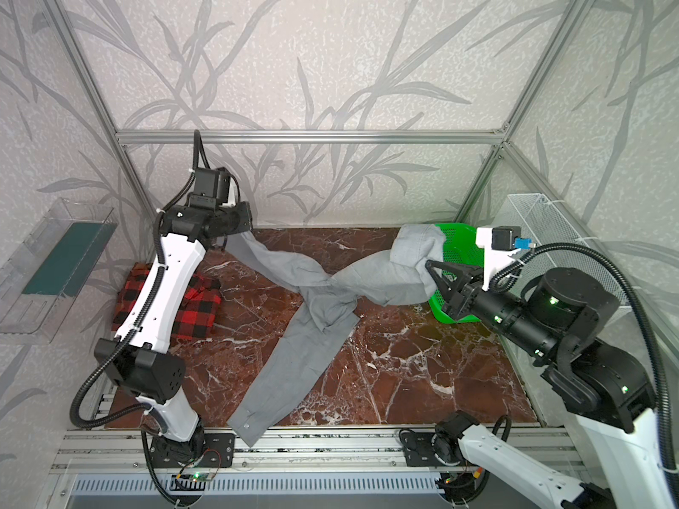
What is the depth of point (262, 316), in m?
1.00
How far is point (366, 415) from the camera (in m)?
0.81
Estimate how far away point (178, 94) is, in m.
0.89
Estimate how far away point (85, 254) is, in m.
0.67
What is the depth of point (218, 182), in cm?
58.2
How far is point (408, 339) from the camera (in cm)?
94.8
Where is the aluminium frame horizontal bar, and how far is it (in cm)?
(121, 135), 96.4 cm
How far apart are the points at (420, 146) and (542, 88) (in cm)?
33.0
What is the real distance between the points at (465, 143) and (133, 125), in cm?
105.9
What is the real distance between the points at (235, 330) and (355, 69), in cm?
82.4
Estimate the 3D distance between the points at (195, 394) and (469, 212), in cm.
113.6
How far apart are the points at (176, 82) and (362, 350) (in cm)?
93.1
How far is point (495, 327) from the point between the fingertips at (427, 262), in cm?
14.5
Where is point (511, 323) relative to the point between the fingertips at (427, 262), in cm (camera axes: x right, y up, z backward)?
6.2, -8.1, 12.2
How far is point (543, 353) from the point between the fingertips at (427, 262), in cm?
20.4
